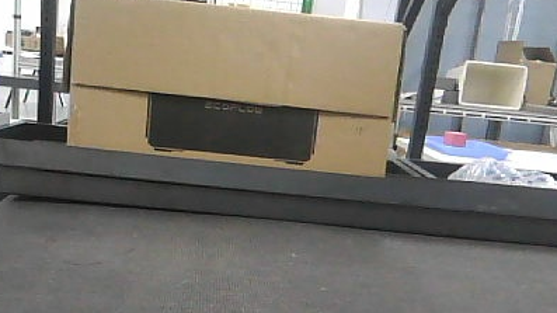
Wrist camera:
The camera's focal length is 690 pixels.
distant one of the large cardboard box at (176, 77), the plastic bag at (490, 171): The plastic bag
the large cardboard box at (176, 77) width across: 0.20 m
